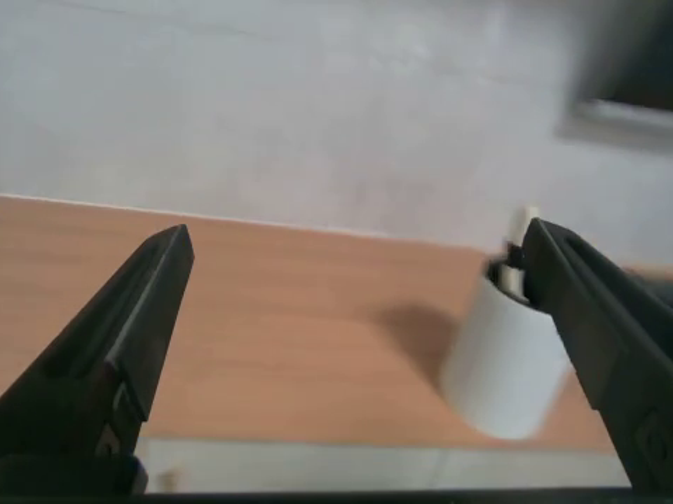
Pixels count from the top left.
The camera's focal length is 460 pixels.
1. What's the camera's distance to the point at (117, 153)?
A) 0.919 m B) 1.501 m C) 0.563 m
A
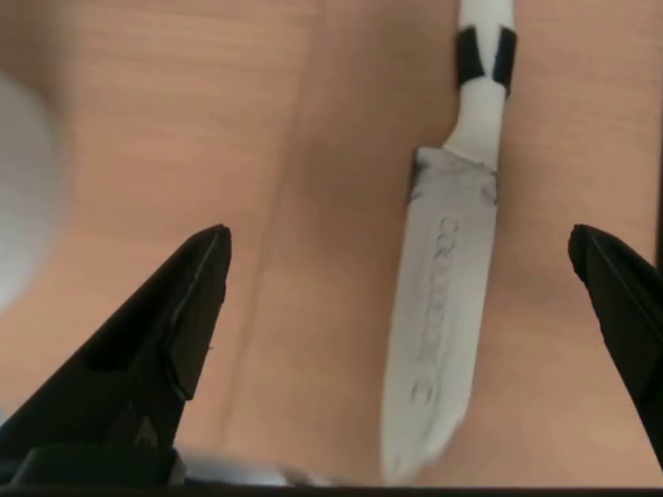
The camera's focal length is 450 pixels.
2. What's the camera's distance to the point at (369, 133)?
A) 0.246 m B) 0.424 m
A
